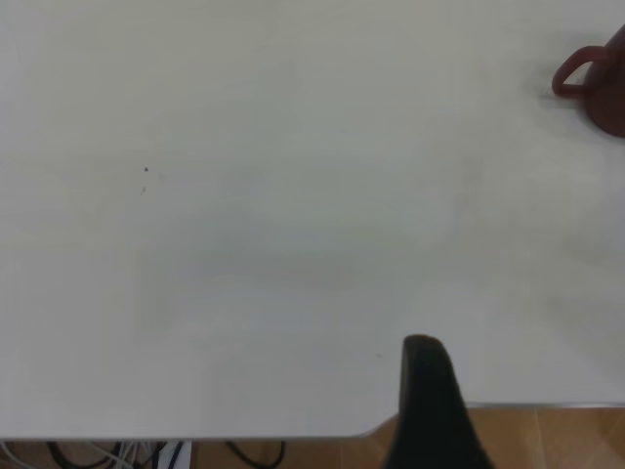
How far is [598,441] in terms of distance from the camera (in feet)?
4.913

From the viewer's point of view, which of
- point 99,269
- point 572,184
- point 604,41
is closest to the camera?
point 99,269

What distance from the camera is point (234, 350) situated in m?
0.482

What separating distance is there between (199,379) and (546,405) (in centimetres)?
27.1

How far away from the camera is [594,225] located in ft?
1.751

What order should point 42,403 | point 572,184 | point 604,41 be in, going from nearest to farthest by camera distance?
point 42,403
point 572,184
point 604,41

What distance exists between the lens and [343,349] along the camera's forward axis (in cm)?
48.3

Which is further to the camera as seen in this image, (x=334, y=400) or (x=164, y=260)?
(x=164, y=260)

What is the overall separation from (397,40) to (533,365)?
348 mm

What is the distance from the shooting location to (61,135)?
1.847ft

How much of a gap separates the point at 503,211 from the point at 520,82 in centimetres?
14.9

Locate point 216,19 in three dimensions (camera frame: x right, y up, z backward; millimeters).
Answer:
(-107, 232, -627)

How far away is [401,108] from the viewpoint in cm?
58.3

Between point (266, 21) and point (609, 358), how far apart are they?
0.455 meters

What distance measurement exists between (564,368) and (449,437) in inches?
17.14

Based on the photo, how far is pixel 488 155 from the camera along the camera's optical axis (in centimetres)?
56.2

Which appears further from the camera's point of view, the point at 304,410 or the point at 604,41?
the point at 604,41

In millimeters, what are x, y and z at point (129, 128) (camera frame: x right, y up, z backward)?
(-179, 107, -568)

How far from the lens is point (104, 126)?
22.37 inches

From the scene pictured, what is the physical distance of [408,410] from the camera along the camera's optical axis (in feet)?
0.317

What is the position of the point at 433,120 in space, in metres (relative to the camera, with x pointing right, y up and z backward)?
(0.110, 0.117, -0.578)

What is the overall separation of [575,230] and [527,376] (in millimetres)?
143

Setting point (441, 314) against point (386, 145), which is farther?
point (386, 145)
